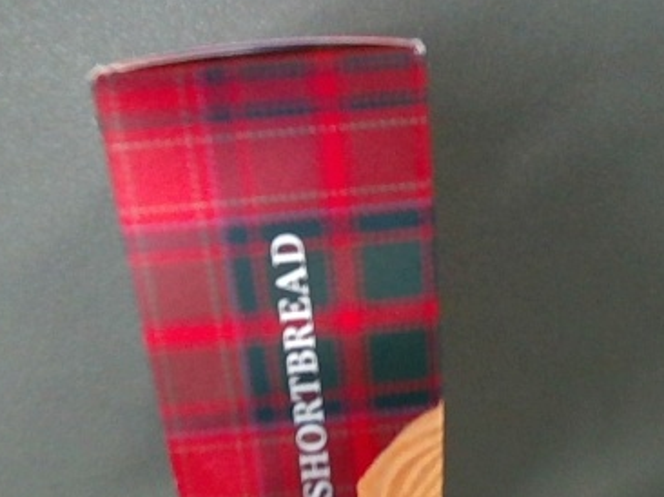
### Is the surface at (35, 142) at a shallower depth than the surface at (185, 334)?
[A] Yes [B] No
[B] No

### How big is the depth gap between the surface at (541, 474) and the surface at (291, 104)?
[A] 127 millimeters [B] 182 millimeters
[A] 127 millimeters

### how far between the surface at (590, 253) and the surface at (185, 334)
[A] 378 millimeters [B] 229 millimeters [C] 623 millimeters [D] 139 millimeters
[D] 139 millimeters

